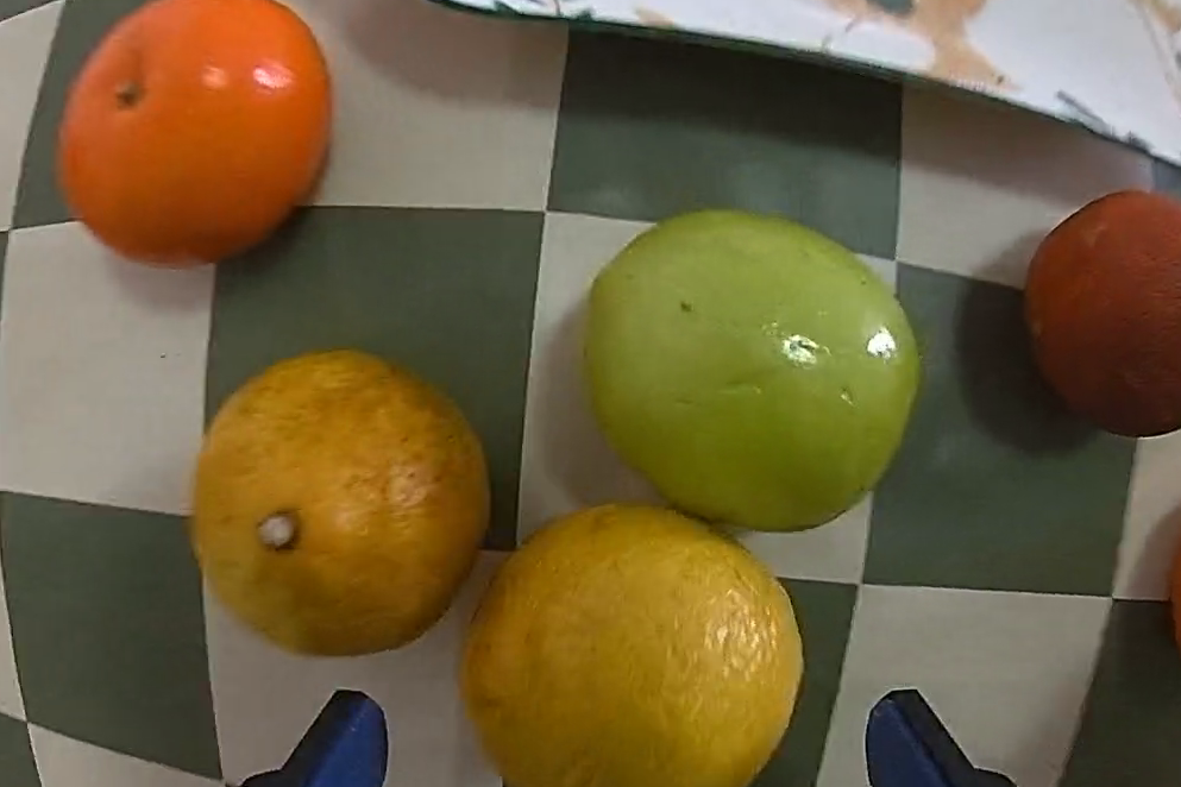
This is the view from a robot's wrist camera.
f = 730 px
**Question:** Which of the orange mandarin @ (194, 124) or the big green apple @ (752, 371) leaves more empty space between itself and the bottom of the image?
**Answer:** the orange mandarin

**Question:** If the orange mandarin @ (194, 124) were pushed sideways until it fit snugly against the big green apple @ (752, 371), which way would it travel in the photo, left or right?
**Answer:** right

**Question:** Tearing strips off a print of this image starting at its top, which of the yellow citrus @ (633, 668) or the big green apple @ (752, 371) is torn away first?
**Answer:** the big green apple

**Question:** Knock the yellow citrus @ (633, 668) into the orange mandarin @ (194, 124): which way does the orange mandarin @ (194, 124) go on camera, right or left?
**Answer:** left

**Question:** If a level laser beam moves downward across the image from its top, which of the orange mandarin @ (194, 124) or the yellow citrus @ (633, 668) does it cross first?
**Answer:** the orange mandarin

